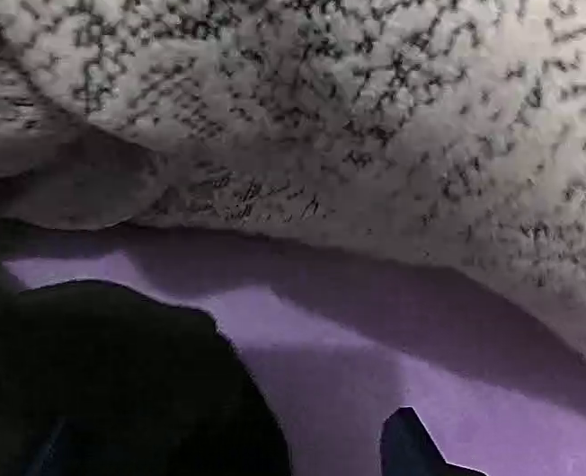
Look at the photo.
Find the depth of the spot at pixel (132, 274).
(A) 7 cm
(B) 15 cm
B
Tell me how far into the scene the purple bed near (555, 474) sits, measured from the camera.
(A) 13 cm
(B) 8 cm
A
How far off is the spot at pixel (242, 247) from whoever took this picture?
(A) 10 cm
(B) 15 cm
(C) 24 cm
B
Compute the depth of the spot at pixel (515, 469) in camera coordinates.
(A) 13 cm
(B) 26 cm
A
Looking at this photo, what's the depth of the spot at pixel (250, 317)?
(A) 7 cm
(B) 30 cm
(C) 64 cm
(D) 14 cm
D
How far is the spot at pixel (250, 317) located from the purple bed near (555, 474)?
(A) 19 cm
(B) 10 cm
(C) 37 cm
B
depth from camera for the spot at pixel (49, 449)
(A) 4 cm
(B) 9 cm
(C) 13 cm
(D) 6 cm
B
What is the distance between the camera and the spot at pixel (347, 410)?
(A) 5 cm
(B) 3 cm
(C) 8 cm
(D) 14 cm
D
